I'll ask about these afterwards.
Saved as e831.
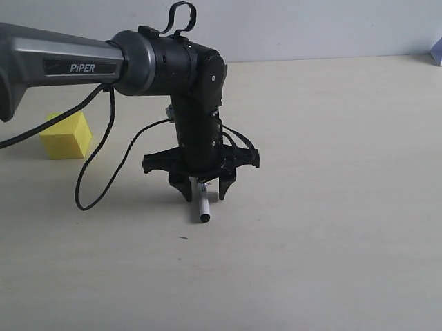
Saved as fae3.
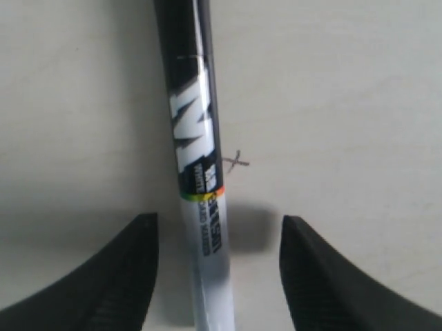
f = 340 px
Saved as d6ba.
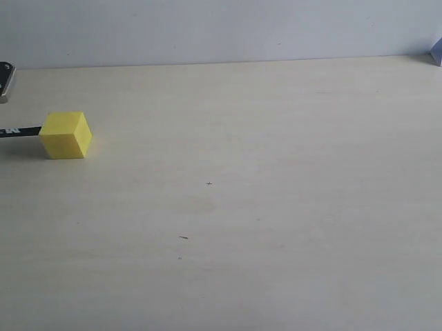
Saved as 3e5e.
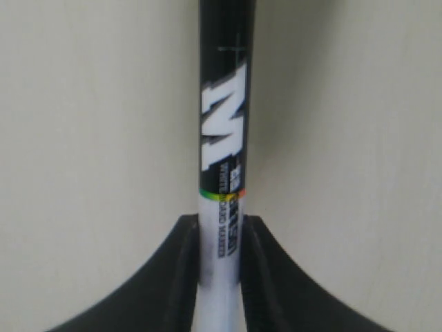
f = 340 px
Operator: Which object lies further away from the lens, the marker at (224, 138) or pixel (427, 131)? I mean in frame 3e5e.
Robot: Pixel (427, 131), I'd say.
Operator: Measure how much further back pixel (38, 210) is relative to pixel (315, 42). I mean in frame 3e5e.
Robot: Roughly 4.3 cm farther from the camera.
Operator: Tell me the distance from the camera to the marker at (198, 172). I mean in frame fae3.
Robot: 10.0 cm.
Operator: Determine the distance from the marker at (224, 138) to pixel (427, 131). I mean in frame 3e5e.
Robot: ~9.0 cm
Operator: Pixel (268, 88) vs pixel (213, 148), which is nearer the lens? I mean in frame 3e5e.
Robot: Closer: pixel (213, 148)
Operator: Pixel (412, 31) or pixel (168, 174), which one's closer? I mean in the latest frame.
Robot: Pixel (412, 31).
